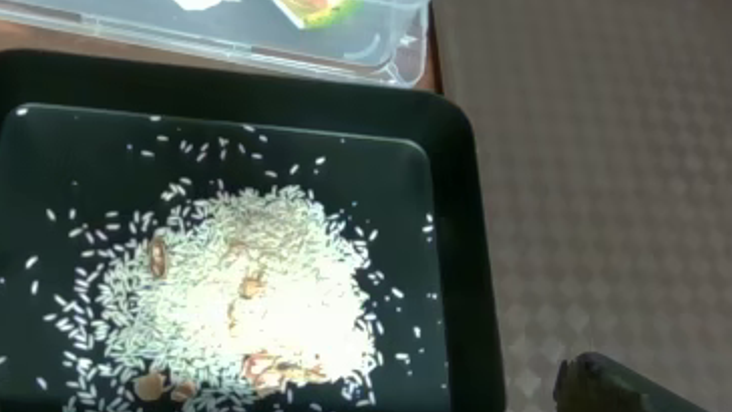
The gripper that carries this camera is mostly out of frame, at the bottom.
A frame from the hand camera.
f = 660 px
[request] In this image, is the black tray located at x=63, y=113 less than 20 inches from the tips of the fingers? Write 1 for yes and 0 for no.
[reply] 1
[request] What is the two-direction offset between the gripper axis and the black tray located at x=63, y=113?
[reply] left: 4.6 inches, down: 2.6 inches
